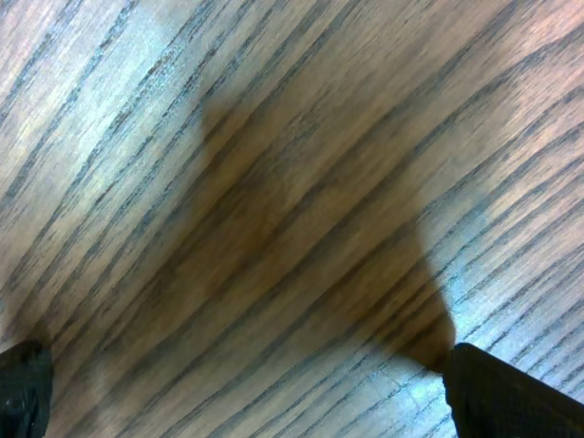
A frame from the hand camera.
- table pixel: (79, 99)
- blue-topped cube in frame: NO.
